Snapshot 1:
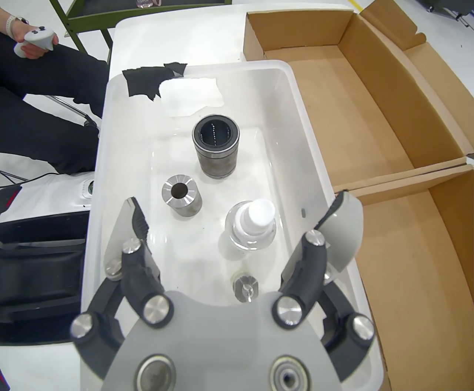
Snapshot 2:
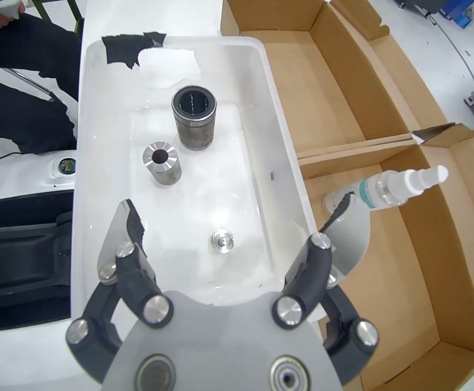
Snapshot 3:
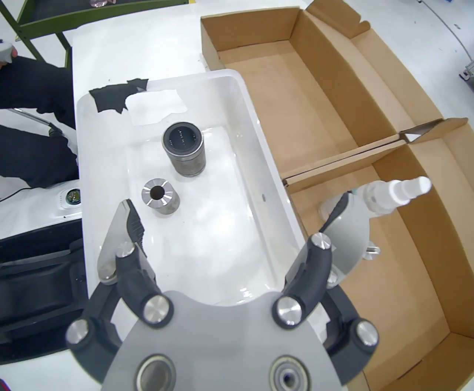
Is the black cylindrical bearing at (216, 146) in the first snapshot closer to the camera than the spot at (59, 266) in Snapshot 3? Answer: yes
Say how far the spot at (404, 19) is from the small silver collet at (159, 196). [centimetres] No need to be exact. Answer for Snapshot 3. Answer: 288 cm
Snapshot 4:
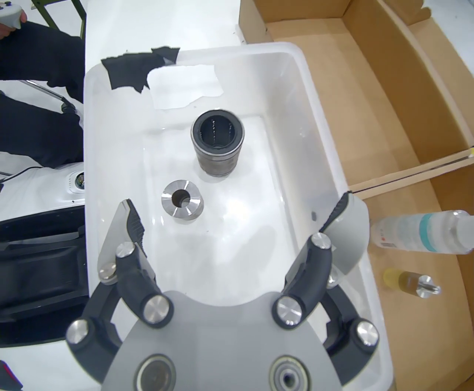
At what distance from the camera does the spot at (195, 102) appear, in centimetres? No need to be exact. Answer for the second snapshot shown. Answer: 22 cm
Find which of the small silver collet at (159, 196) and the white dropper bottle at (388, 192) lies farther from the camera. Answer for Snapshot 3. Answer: the small silver collet
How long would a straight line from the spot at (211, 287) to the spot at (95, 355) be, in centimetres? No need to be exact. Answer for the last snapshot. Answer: 16 cm
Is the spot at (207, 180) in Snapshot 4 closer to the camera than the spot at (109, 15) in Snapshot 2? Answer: yes
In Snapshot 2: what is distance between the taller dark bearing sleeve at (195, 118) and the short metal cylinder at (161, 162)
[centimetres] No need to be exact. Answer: 6 cm
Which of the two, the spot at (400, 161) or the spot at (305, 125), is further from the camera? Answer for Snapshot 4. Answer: the spot at (400, 161)
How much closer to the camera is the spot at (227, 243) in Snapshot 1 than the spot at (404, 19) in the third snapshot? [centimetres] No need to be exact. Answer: 132 cm
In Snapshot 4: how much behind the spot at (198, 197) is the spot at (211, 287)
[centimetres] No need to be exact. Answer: 3 cm
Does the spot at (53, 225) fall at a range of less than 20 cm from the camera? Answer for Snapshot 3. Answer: no
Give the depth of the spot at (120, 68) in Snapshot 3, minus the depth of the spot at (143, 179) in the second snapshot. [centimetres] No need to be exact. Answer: 9 cm
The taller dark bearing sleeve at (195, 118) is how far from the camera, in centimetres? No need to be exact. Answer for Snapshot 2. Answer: 20 cm
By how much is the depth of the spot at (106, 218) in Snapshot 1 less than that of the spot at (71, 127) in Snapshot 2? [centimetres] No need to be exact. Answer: 34 cm
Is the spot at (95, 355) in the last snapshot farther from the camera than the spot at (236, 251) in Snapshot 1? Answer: no
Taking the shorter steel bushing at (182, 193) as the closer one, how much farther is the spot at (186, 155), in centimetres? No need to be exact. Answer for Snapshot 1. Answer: 6 cm
